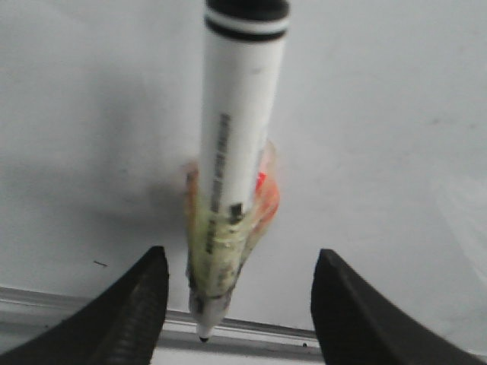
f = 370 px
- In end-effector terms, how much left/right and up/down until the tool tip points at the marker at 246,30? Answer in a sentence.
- For the TCP to aim directly at the marker at 246,30, the required in-plane correction is 0.0 cm right and 7.1 cm up.
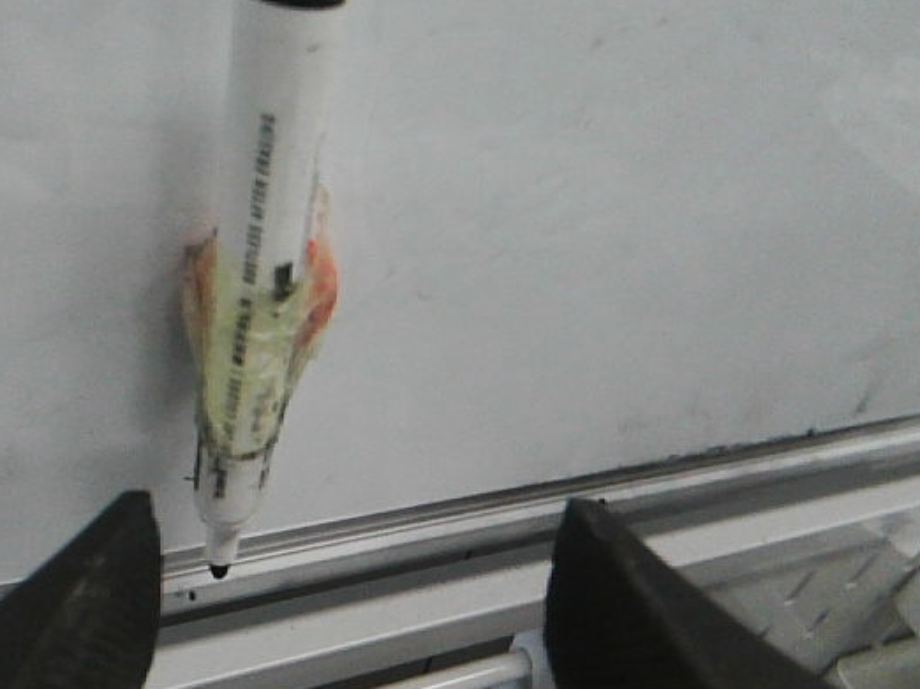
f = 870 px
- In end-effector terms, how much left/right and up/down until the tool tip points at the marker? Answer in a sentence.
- For the TCP to aim directly at the marker, the required in-plane correction is 1.6 cm left and 2.7 cm up.
